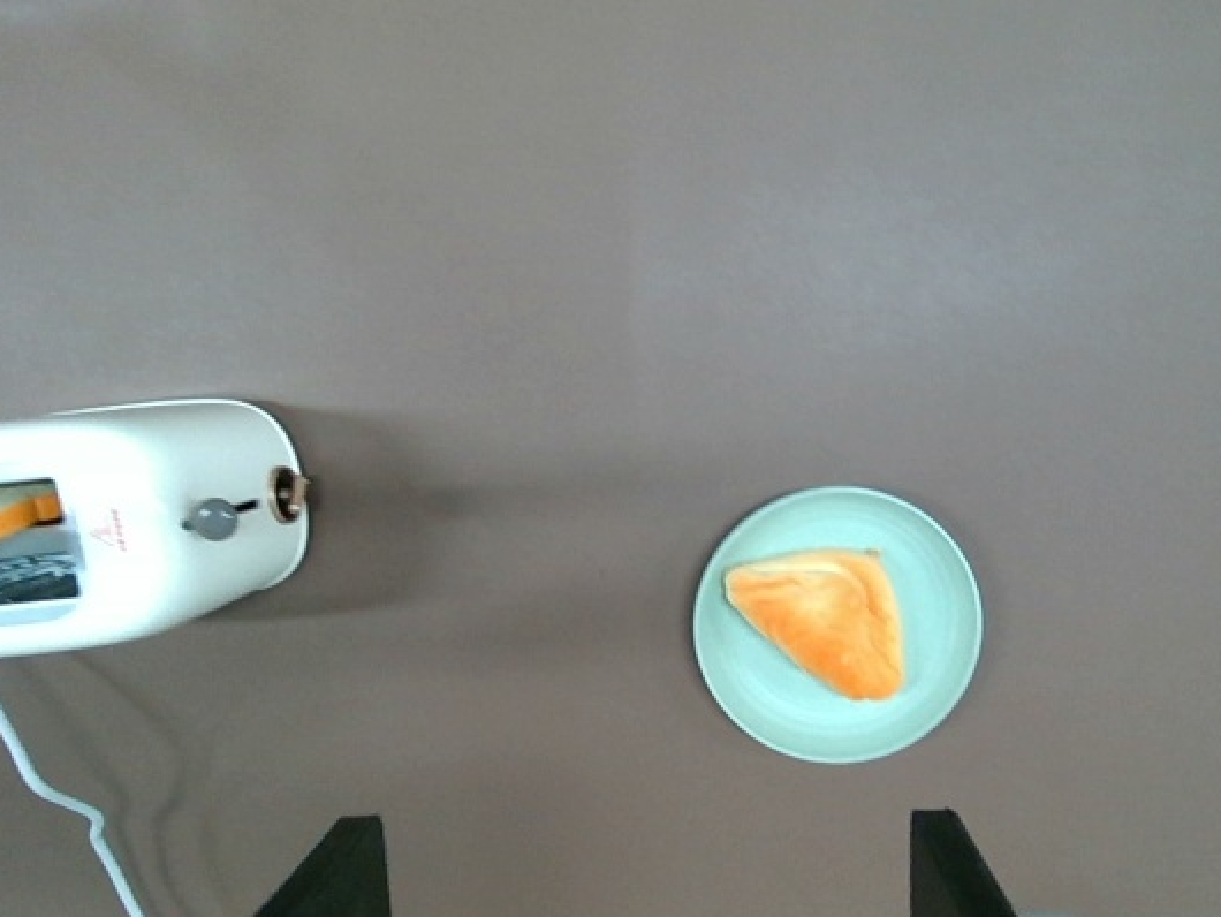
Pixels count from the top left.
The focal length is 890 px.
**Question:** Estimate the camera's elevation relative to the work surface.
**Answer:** The camera is at 62.0 centimeters.

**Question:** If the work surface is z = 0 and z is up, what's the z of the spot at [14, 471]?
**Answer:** It's 16.1 centimeters up.

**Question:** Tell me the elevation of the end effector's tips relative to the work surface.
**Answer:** The tips are 47.6 centimeters up.

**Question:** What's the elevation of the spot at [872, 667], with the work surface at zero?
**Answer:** Its height is 3.4 centimeters.

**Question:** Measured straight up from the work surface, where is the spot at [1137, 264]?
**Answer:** It's 0.0 centimeters up.

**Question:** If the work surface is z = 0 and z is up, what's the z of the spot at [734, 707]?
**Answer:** Its height is 1.9 centimeters.

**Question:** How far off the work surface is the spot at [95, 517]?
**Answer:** It's 16.3 centimeters up.

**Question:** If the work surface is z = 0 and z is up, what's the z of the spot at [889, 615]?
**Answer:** Its height is 2.9 centimeters.

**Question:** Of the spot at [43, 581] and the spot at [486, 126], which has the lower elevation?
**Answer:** The spot at [486, 126] is lower.

